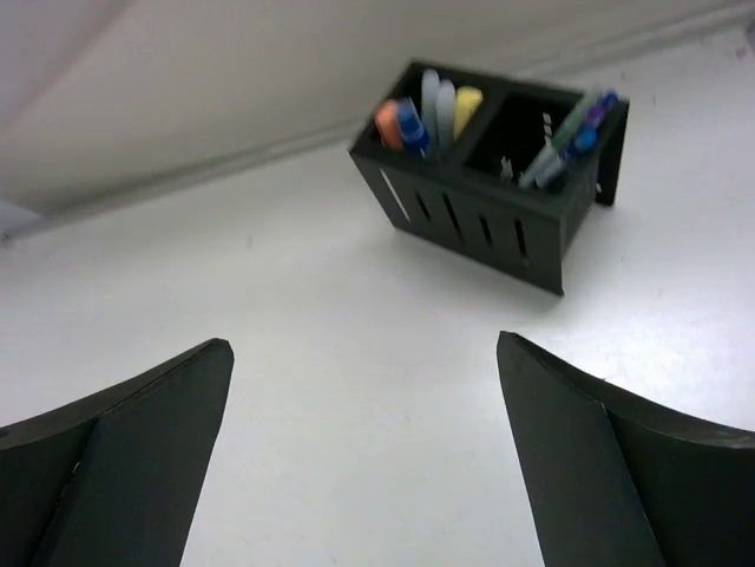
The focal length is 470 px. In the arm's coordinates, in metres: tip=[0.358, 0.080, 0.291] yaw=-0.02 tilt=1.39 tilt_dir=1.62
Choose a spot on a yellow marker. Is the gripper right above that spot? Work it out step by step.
Yellow marker: at (467, 95)
Where the gripper would land: (490, 463)
Gap right in the picture ≈ 0.034 m, after correcting for the viewing angle (in raw pixels, the point is left of the landing spot)
Gap up in the picture ≈ 0.256 m
Picture right, in the arm's axes = (cos(yaw), sin(yaw)) = (cos(-0.02), sin(-0.02)) = (1.000, -0.020)
Picture up, in the arm's axes = (-sin(yaw), cos(yaw)) = (0.020, 1.000)
Move = gap right × picture right + gap up × picture up = 0.034 × (1.000, -0.020) + 0.256 × (0.020, 1.000) = (0.039, 0.255) m
New position = tip + move = (0.358, 0.080) + (0.039, 0.255) = (0.397, 0.335) m
Distance to move = √(0.039² + 0.255²) = 0.258 m
Lined up (within 0.02 m)? 0.258 ≥ 0.02, so no
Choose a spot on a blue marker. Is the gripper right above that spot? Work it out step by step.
Blue marker: at (415, 136)
Where the gripper would land: (490, 463)
Gap right in the picture ≈ -0.011 m
Gap up in the picture ≈ 0.226 m
Picture right, in the arm's axes = (cos(yaw), sin(yaw)) = (cos(-0.02), sin(-0.02)) = (1.000, -0.020)
Picture up, in the arm's axes = (-sin(yaw), cos(yaw)) = (0.020, 1.000)
Move = gap right × picture right + gap up × picture up = -0.011 × (1.000, -0.020) + 0.226 × (0.020, 1.000) = (-0.006, 0.226) m
New position = tip + move = (0.358, 0.080) + (-0.006, 0.226) = (0.352, 0.306) m
Distance to move = √((-0.006)² + 0.226²) = 0.226 m
Lined up (within 0.02 m)? 0.226 ≥ 0.02, so no
